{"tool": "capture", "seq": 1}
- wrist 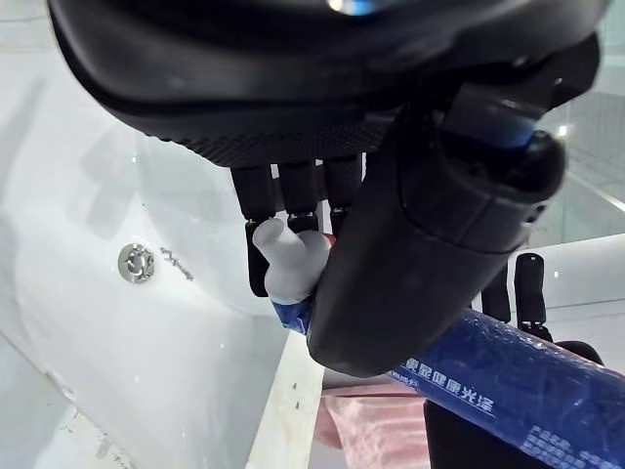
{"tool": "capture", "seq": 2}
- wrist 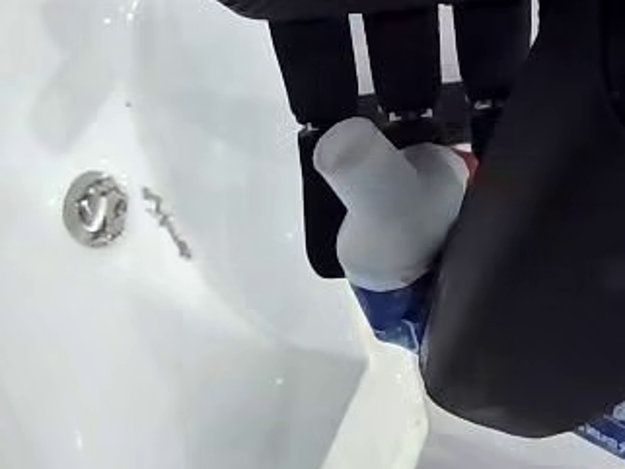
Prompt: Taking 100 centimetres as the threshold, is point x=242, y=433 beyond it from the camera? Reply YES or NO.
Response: NO.

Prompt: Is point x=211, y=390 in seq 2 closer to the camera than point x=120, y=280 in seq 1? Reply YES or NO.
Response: NO.

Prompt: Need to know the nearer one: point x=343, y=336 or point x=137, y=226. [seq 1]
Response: point x=343, y=336

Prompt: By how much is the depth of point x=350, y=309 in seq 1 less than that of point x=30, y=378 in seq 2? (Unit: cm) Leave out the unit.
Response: 37.4

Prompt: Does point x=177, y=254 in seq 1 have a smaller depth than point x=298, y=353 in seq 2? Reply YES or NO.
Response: YES.

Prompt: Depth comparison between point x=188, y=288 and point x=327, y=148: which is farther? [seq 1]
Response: point x=188, y=288

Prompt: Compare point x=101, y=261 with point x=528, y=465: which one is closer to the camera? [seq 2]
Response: point x=101, y=261

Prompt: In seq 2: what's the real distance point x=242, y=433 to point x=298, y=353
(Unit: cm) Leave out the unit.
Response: 8.6

